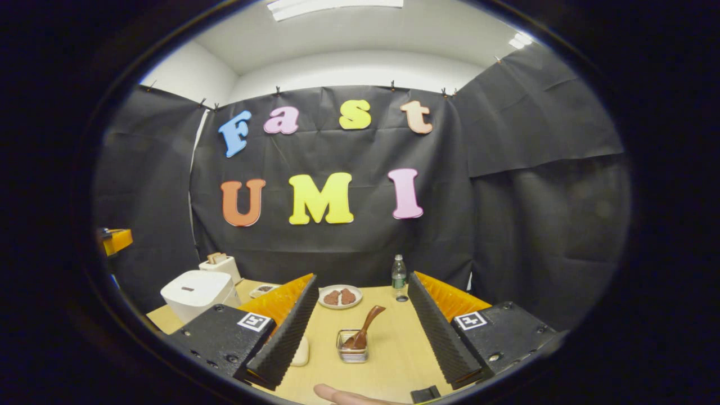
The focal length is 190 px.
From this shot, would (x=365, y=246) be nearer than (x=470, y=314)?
No

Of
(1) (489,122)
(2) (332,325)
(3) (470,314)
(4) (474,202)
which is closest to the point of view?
(3) (470,314)

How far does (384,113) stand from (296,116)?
541 mm

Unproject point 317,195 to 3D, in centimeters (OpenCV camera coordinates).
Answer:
(-23.7, -7.2, 94.8)

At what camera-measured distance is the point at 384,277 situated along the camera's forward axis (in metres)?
0.942

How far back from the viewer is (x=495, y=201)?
2.454 feet

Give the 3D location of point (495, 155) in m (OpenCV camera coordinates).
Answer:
(0.686, -0.300, 0.686)

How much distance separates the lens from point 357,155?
96.7 cm

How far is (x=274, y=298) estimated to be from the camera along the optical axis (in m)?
0.094

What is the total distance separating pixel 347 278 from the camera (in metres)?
0.931

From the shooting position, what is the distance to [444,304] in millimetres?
89

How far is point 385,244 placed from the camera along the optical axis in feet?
3.076

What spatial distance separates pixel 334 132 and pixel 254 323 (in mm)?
1053

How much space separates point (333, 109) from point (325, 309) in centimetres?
119.6

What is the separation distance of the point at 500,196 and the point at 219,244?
5.332ft

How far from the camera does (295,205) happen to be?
929 millimetres

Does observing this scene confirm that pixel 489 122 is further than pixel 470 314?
Yes

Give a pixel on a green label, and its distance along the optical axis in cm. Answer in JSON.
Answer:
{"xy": [399, 278], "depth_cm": 69.3}
